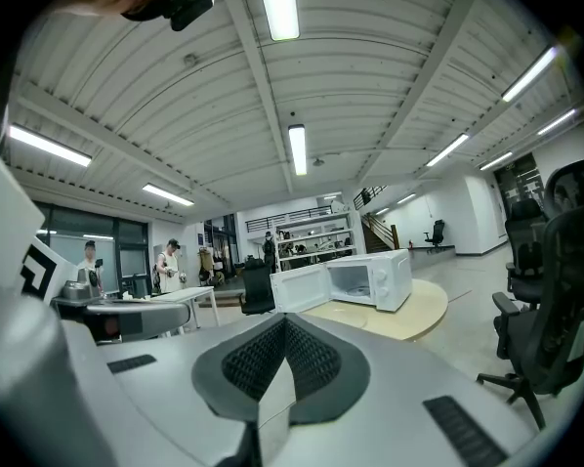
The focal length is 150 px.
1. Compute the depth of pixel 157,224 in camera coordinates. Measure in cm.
roughly 327 cm
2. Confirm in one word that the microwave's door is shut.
Open.
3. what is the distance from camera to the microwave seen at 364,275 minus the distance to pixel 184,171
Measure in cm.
roughly -131 cm
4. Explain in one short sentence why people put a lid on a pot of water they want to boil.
A lid traps heat, so the water boils faster.
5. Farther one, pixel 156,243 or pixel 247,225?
pixel 247,225
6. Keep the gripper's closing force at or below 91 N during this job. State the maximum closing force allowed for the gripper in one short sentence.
The maximum closing force allowed is 91 N.
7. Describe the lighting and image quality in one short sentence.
The room is lit by bright ceiling lights, and the wide-angle image is distorted with dark corners and slightly soft detail.
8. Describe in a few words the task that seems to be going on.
Robot gripper working with a microwave
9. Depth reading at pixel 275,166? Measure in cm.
roughly 285 cm
